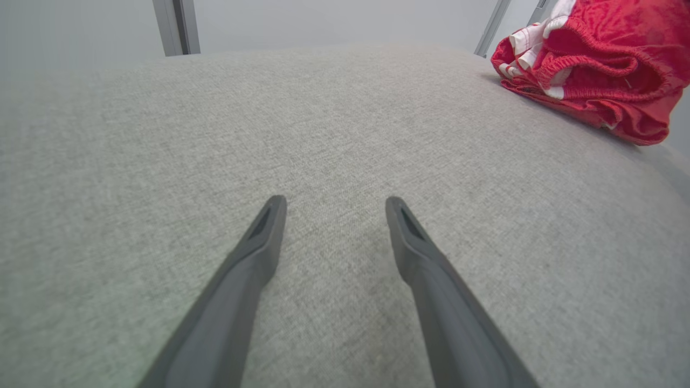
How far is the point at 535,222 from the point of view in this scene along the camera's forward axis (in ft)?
0.453

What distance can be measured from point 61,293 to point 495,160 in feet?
0.704

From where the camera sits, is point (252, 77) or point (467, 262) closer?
point (467, 262)

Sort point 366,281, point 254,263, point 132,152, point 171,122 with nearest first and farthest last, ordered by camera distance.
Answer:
1. point 254,263
2. point 366,281
3. point 132,152
4. point 171,122

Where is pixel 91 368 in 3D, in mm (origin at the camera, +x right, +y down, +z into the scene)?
(-68, 49, 66)

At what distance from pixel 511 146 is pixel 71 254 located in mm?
244

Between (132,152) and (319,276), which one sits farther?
(132,152)

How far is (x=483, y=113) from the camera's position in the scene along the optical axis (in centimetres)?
22.2

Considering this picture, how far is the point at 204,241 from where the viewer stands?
97 millimetres

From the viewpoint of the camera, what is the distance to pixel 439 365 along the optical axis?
57 mm

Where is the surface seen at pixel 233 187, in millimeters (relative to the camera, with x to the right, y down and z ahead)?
(-49, 0, 118)

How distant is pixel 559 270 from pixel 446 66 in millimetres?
261

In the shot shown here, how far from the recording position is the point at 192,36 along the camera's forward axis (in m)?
0.486

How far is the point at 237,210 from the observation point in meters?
0.110

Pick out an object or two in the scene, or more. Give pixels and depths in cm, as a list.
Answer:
- garment [598,53]: 23.1 cm

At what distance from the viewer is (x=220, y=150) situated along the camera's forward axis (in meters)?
0.135

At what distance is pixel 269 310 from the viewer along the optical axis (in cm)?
8.5

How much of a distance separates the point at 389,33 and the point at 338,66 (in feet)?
1.974
